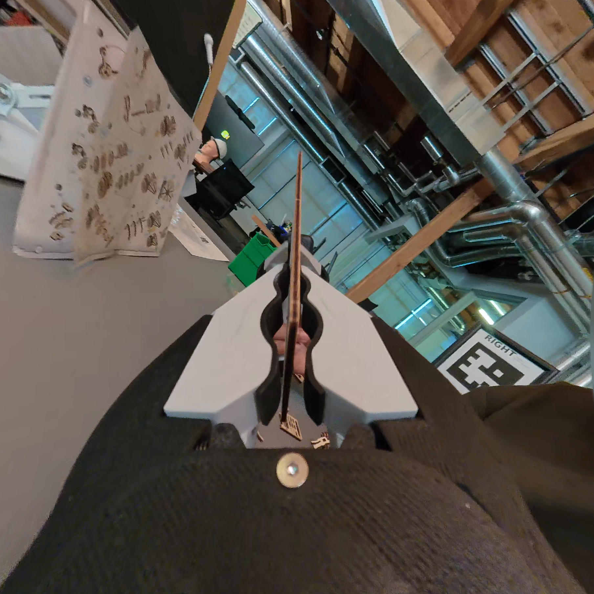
Of the grey bench at (85, 315) and the spot at (26, 585), the one with the larger depth is the grey bench at (85, 315).
Of the wooden sheet at (297, 234) and the spot at (367, 7), the one with the larger depth is the spot at (367, 7).
Of the spot at (357, 123) and the spot at (412, 242), the one with the larger depth is the spot at (357, 123).
Of the spot at (476, 185) and the spot at (205, 532), the one with the larger depth is the spot at (476, 185).
From where the picture was taken, the spot at (3, 131) is about 25.2 cm away.
